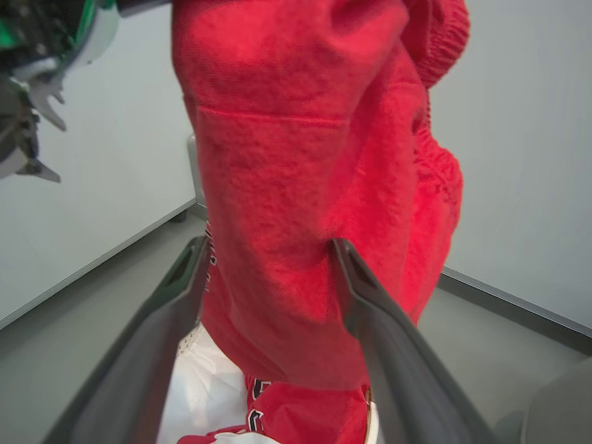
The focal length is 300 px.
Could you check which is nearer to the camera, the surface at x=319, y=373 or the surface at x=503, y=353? The surface at x=319, y=373.
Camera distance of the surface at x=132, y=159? 56.7 cm.
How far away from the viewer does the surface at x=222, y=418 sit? 41.3 cm.
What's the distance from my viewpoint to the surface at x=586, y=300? 56.1 cm.
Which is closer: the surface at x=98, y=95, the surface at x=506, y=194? The surface at x=98, y=95.
